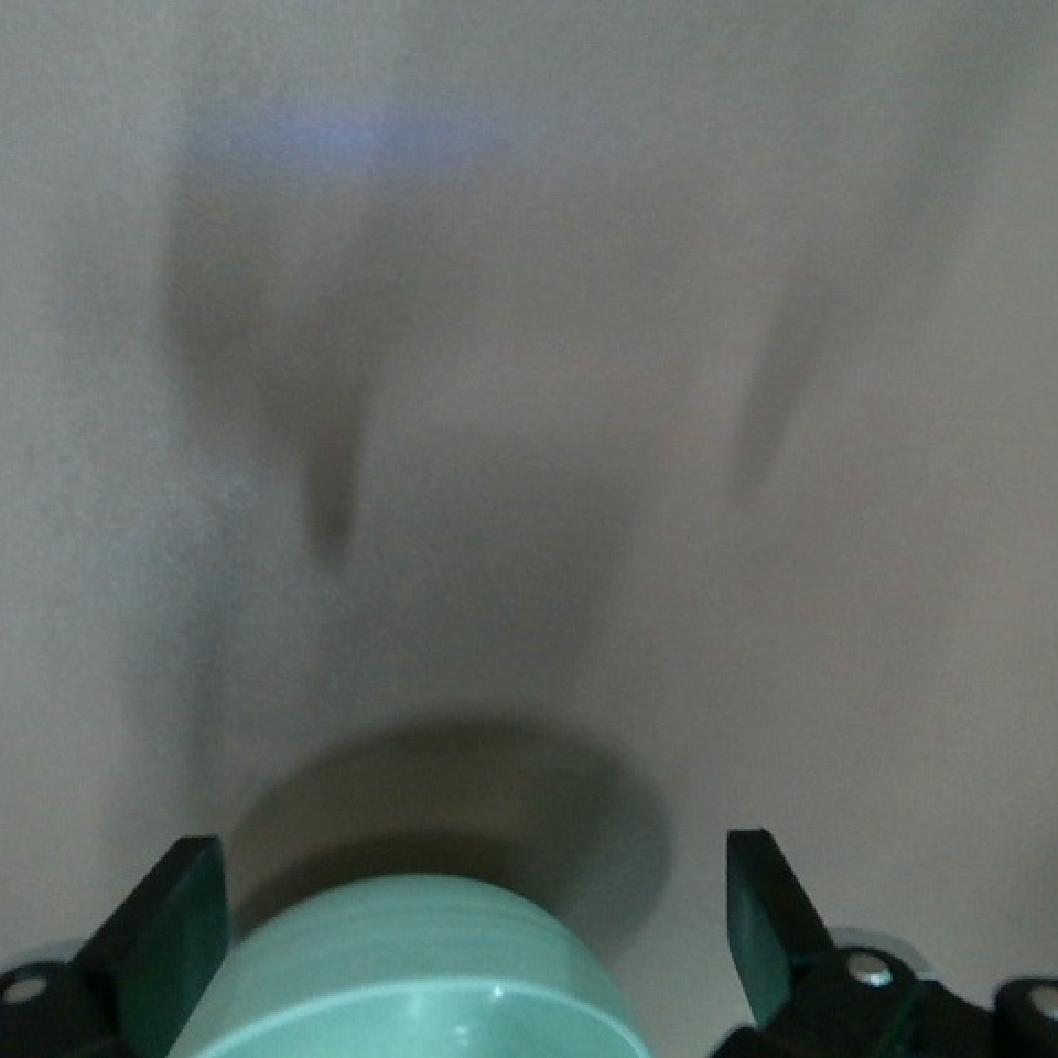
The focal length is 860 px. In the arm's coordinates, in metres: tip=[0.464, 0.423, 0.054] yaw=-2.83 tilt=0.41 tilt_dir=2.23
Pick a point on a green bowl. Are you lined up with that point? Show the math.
Green bowl: at (411, 981)
Spot straight below the gripper: (457, 666)
Gap right in the picture ~ -0.017 m
Gap up in the picture ~ -0.048 m
Picture right, in the arm's axes = (cos(yaw), sin(yaw)) = (cos(-2.83), sin(-2.83)) = (-0.952, -0.307)
Picture up, in the arm's axes = (-sin(yaw), cos(yaw)) = (0.307, -0.952)
Move = gap right * picture right + gap up * picture up = -0.017 * (-0.952, -0.307) + (-0.048) * (0.307, -0.952) = (0.001, 0.051) m
New position = tip + move = (0.464, 0.423) + (0.001, 0.051) = (0.465, 0.474) m
Length of the move = sqrt(0.001**2 + 0.051**2) = 0.051 m
Lined up (within 0.02 m)? 0.051 >= 0.02, so no
